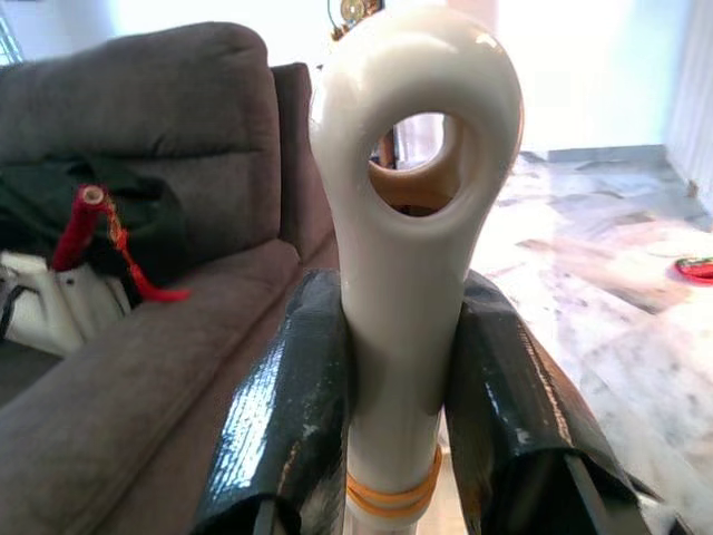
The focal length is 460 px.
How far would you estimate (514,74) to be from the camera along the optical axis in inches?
2.53

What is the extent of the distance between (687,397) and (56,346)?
1302 millimetres

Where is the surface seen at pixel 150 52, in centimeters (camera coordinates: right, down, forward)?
(-36.9, -37.7, 80.5)

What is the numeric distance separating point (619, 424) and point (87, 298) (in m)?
1.093

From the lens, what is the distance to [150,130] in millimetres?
823

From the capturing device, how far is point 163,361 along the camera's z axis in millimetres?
557

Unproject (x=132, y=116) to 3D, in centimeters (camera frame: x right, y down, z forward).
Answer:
(-41.1, -26.9, 82.2)

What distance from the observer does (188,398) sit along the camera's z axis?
547 mm

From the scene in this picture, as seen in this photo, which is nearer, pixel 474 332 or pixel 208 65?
pixel 474 332

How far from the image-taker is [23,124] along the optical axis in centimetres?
91.4

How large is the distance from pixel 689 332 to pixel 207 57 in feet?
4.466

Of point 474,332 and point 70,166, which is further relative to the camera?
point 70,166

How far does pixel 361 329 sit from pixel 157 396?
1.704 ft

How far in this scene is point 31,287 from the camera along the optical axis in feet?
2.312

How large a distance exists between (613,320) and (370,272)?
58.05 inches

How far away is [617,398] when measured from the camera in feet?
3.535

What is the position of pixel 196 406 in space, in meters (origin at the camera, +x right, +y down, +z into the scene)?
(-0.202, 0.175, 0.563)

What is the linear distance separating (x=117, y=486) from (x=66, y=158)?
26.86 inches

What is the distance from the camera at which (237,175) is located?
81.4cm

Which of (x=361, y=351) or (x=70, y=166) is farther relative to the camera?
(x=70, y=166)

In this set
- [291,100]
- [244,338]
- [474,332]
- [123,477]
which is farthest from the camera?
[291,100]

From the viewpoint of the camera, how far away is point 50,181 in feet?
2.422

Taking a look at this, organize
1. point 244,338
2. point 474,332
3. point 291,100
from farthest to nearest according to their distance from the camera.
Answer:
1. point 291,100
2. point 244,338
3. point 474,332
